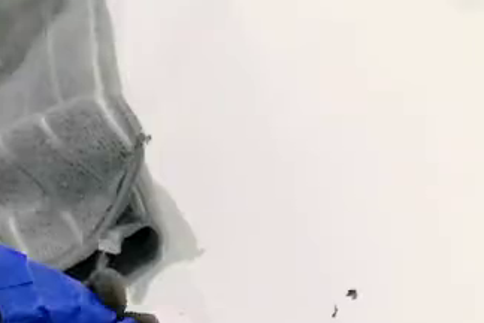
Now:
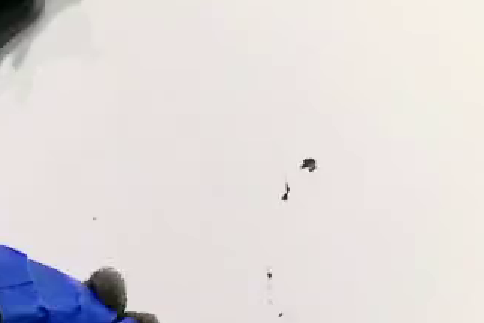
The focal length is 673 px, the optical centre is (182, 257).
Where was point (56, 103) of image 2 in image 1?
hidden
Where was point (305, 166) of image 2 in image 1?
[349, 295]
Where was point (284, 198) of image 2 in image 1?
[333, 315]
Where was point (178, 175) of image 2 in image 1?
[249, 286]
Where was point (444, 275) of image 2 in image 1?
out of view
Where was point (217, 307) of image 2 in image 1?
out of view
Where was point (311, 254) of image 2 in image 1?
out of view
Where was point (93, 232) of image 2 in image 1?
[178, 322]
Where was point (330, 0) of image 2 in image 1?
[369, 173]
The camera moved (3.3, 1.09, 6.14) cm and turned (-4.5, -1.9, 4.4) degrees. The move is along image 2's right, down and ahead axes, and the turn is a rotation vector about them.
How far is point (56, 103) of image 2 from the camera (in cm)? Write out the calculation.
In image 1: hidden, so can't triangulate
Estimated depth: about 22.0 cm
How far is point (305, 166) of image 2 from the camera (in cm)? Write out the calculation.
In image 1: (349, 295)
Lens distortion: small
With the camera's turn undone = (349, 295) rotated by (4.5, 1.9, -4.4) degrees = (373, 228)
Disparity in x = 373 - 305 = 68 px
Pixels from centre = 373 - 182 = 191 px
Depth = (focal length * move right - pixels from centre * move ahead) / disparity = (673 * 3.3 - 191 * 6.14) / 68 = (2220.9 - 1172.74) / 68 = 1048.16 / 68 = 15.4 cm
